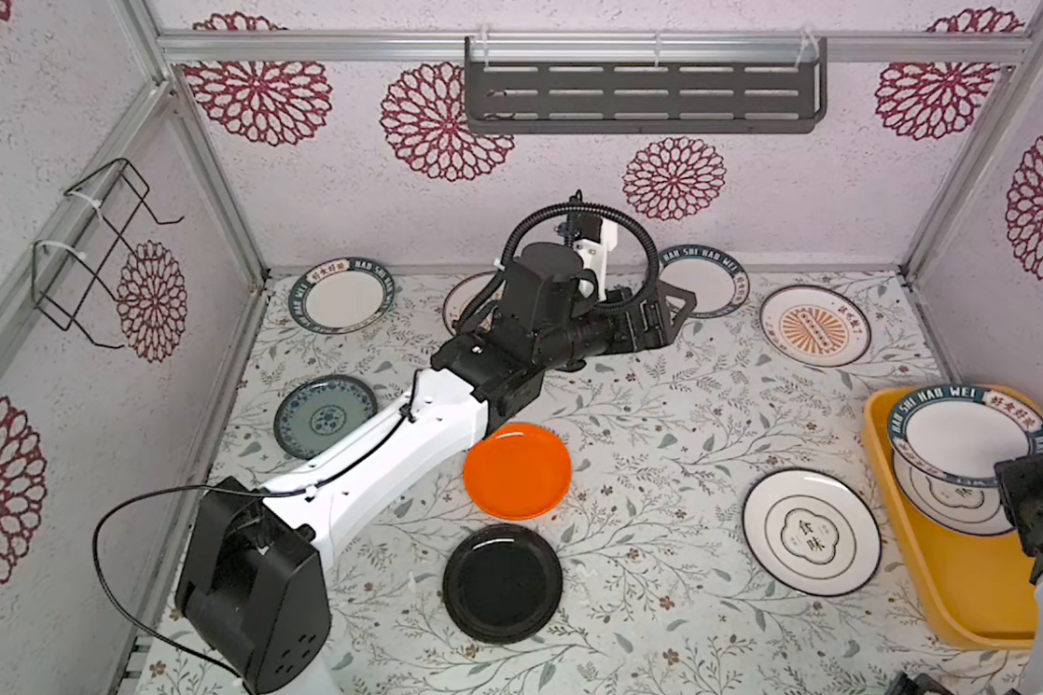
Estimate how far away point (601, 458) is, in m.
1.008
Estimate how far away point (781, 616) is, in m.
0.862
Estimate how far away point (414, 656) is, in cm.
83.3
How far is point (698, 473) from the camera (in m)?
0.988
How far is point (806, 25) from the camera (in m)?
0.947
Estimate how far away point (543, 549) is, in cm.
89.2
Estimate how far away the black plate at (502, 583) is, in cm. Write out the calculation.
Real span ≈ 14.9 cm
Edges: (442, 583), (563, 583)
Span in pixels = 563 - 442 = 121 px
Focal length ≈ 690 px
Depth = focal length · real span / span in pixels = 690 · 14.9 / 121 = 85.0 cm
